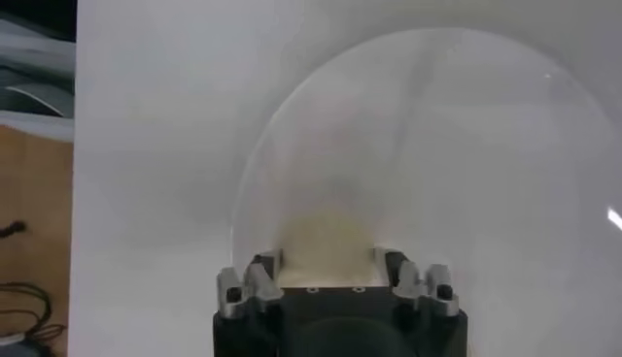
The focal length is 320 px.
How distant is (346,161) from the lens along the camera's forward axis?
0.793 ft

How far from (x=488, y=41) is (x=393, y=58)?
7.0cm

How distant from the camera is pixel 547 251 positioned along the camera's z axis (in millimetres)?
260

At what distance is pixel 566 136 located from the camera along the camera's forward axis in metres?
0.246

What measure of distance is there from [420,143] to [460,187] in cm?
4.8

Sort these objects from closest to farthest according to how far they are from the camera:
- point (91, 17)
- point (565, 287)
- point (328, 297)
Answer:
point (328, 297), point (91, 17), point (565, 287)

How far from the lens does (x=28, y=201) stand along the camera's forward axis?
984mm

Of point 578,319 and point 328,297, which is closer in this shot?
point 328,297

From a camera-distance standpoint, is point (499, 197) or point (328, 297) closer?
point (328, 297)

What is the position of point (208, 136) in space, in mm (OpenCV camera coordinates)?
(-79, -36, 240)

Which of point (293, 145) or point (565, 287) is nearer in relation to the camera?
point (293, 145)

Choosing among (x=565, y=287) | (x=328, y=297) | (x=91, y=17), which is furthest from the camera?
(x=565, y=287)

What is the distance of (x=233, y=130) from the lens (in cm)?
24.1

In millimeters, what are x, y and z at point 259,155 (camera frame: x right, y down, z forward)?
(-38, -20, 225)

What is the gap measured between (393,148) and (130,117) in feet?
0.649

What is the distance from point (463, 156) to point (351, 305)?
0.160 metres

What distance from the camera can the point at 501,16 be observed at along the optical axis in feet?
0.821

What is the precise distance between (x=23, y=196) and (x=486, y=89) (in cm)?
127.3

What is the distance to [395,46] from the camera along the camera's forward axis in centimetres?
22.1

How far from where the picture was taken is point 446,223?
25.4 centimetres

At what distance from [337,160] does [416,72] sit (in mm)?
85

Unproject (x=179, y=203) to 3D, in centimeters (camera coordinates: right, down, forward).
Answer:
(-10.2, 1.4, 24.2)

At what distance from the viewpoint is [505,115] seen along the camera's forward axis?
0.802 ft
